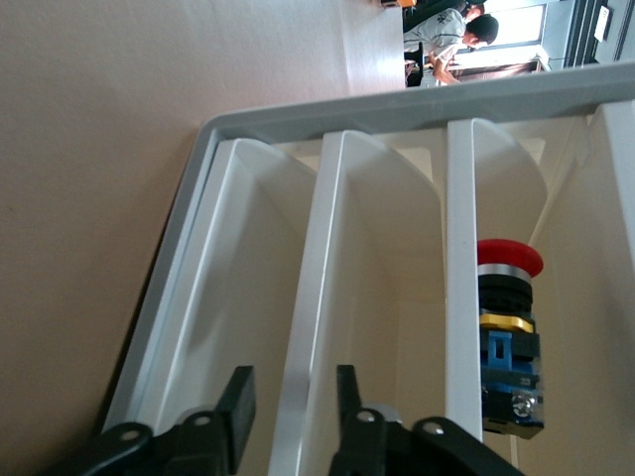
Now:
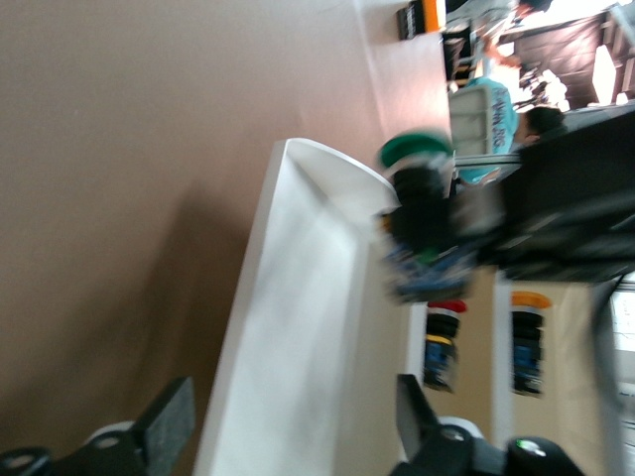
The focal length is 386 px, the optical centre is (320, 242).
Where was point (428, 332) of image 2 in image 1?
[485, 310]
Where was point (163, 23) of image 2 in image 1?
out of view
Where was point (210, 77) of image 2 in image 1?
out of view
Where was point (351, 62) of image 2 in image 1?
out of view
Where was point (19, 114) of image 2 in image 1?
out of view
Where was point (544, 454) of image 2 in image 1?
on the gripper
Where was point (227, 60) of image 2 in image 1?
out of view
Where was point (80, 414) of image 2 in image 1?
out of view
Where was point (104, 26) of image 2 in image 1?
out of view
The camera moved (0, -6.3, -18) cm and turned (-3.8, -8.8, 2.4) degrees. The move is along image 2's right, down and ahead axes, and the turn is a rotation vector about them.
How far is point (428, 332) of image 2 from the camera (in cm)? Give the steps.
Same point in image 1: (485, 310)
Lens distortion: small
Corrected for the turn = (485, 310) rotated by (3.8, 8.8, -2.4) degrees = (561, 280)
Parallax in x = 561 − 428 = 133 px
Pixels from centre = 561 − 320 = 241 px
Depth = (focal length × move right − pixels from centre × move ahead) / parallax = (386 × 0 − 241 × (-18)) / 133 = (0 − (-4338)) / 133 = 4338 / 133 = 32.6 cm
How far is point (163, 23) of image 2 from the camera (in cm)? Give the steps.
Same point in image 1: out of view, so can't triangulate
Estimated depth ≈ 28.0 cm
